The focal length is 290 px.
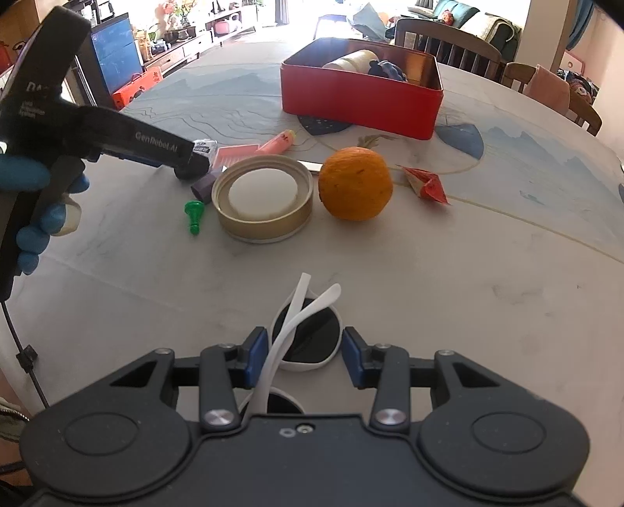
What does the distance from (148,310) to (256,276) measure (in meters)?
0.081

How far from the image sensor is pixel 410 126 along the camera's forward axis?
0.272 m

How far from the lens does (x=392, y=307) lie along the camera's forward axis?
0.587ft

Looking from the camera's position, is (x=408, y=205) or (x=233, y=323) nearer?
(x=233, y=323)

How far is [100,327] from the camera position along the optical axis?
0.554ft

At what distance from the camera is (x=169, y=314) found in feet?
0.578

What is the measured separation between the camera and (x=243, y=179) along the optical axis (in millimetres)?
215

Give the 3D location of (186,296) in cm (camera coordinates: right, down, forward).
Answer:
(-8.1, 2.0, 18.3)

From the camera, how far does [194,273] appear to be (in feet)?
0.633

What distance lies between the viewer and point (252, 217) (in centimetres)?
19.5

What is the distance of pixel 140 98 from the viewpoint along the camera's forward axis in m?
0.376

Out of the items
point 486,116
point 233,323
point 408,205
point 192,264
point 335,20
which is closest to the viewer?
point 233,323

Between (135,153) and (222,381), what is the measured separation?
0.137 metres

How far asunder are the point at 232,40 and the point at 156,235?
4090 millimetres

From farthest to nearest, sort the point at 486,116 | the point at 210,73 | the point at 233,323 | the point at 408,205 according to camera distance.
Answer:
the point at 210,73 → the point at 486,116 → the point at 408,205 → the point at 233,323

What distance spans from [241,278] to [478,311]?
165 mm

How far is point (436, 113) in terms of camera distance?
0.254 metres

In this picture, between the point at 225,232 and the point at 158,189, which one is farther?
the point at 158,189

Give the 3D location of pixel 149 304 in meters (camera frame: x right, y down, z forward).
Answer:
(-0.109, 0.026, 0.180)

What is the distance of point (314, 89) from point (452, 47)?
106.8 centimetres

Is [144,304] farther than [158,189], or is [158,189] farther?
[158,189]

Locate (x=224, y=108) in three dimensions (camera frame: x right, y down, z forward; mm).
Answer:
(-105, -202, 322)

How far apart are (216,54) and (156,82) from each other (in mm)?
1909
